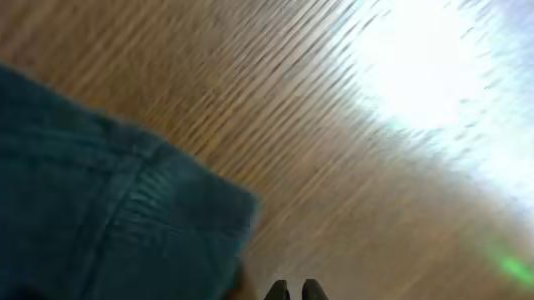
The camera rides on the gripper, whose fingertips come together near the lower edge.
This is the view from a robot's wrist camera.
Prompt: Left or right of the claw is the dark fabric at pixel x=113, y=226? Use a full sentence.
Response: Horizontally, the dark fabric at pixel x=113, y=226 is offset from the gripper to the left.

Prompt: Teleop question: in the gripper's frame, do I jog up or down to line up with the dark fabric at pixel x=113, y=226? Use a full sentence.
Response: For pointing at the dark fabric at pixel x=113, y=226, the required vertical shift in the end effector's frame is up.

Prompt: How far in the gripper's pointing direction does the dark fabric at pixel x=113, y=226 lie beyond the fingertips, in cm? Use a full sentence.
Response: The axial distance from the jaws to the dark fabric at pixel x=113, y=226 is 0.5cm.

